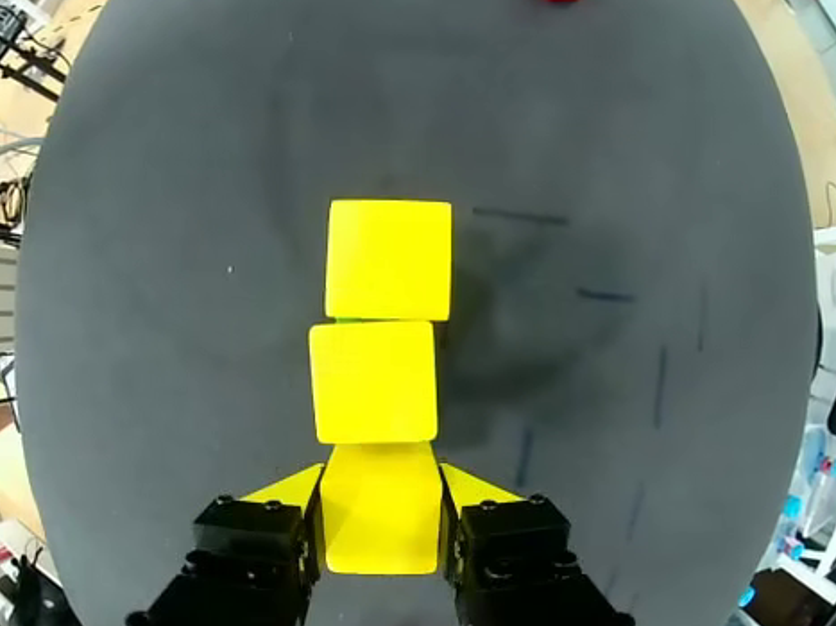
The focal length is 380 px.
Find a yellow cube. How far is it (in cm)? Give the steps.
Pixel: (389, 245)
Endpoints: (328, 260), (450, 260)
Size in the image = 450 - 328 = 122 px
Actual size ~ 3.0 cm
Distance = focal length * actual size / size in the image = 380 * 3.0 / 122 = 9.3 cm
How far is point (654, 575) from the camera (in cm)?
17.9
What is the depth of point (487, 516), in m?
0.071
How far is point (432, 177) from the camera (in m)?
0.177
